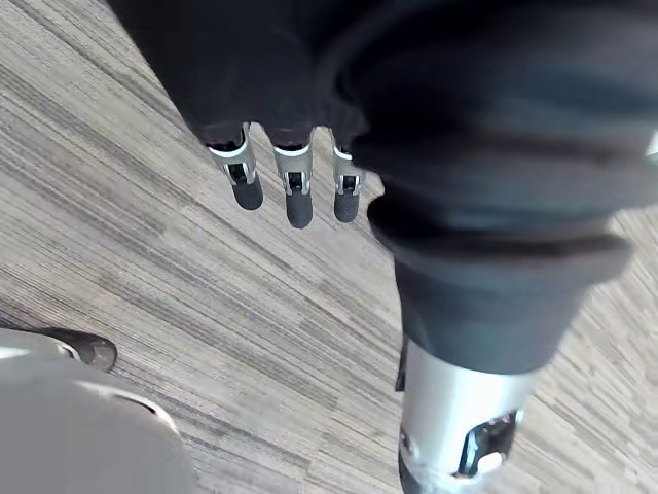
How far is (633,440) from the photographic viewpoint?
1267mm

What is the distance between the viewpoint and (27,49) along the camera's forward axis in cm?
44.4

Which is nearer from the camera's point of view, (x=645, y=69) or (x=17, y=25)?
(x=645, y=69)

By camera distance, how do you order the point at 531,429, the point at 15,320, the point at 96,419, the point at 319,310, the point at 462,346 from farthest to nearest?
the point at 531,429, the point at 319,310, the point at 15,320, the point at 96,419, the point at 462,346

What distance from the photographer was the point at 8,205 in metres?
0.421

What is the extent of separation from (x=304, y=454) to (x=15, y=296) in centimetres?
51.9

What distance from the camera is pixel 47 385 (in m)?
0.203

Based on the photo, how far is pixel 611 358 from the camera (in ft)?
4.102

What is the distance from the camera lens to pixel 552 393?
1.001 metres

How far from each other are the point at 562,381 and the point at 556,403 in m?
0.084

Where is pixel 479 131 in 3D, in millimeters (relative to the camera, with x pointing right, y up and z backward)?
(22, 19, -47)

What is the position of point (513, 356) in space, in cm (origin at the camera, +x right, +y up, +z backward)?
(3.6, -2.0, -6.3)

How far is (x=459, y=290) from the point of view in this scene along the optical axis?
0.059 meters

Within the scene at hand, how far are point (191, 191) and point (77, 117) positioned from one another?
0.609ft

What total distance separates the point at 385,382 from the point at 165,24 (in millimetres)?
715

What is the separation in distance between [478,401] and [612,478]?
1667 mm

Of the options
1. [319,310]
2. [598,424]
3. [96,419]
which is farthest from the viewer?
[598,424]

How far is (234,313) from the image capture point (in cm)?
54.9

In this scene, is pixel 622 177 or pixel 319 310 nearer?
pixel 622 177

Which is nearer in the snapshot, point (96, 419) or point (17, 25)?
point (96, 419)

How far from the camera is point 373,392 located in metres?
0.667

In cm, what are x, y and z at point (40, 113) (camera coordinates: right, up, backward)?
(-43.2, 20.9, -44.6)

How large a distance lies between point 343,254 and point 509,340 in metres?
0.608
